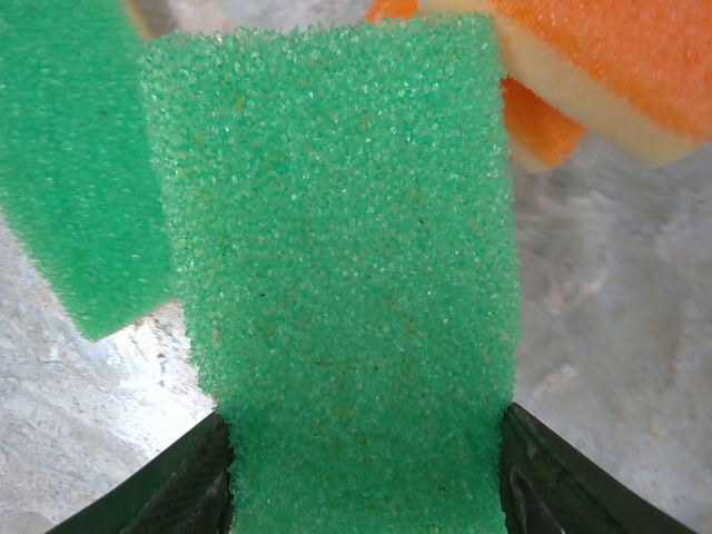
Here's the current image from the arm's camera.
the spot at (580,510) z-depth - 6.0 cm
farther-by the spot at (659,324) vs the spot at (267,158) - 10.4 cm
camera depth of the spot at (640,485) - 19.0 cm
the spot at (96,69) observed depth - 13.5 cm
